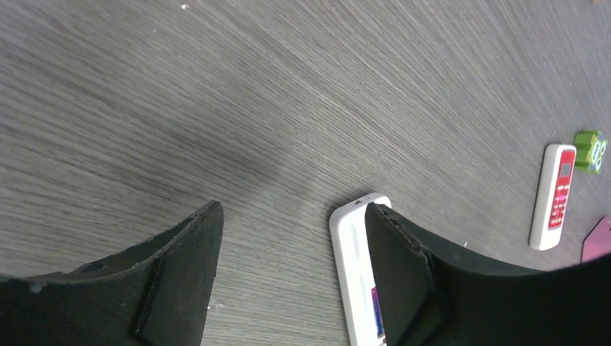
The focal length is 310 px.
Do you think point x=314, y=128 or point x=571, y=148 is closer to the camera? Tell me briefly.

Measured from the camera, the closer of point x=314, y=128 and point x=571, y=148 is point x=314, y=128.

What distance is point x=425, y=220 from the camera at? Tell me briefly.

The camera sees point x=425, y=220 at a depth of 10.7in.

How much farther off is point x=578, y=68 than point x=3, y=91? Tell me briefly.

Seen from the camera, point x=578, y=68 lies further off than point x=3, y=91 by about 10.9in.

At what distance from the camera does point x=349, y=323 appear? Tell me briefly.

Point x=349, y=323 is at a depth of 8.9in.

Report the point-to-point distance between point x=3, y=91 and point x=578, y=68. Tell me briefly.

Going straight from point x=3, y=91 to point x=578, y=68 covers 21.6in.

